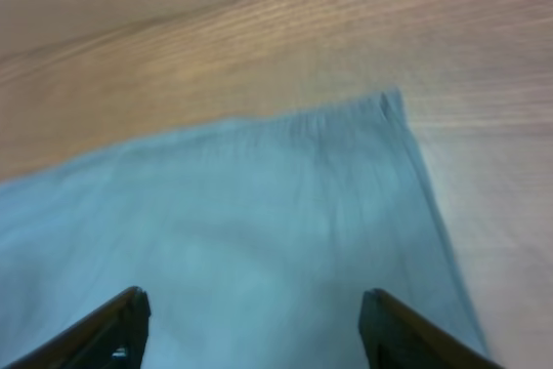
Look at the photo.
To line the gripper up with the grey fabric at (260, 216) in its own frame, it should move 0.4 centimeters right and 6.8 centimeters down.
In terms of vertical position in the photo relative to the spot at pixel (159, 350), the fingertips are further up.
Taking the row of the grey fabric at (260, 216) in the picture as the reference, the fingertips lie below it.
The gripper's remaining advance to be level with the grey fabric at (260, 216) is 16.6 centimeters.
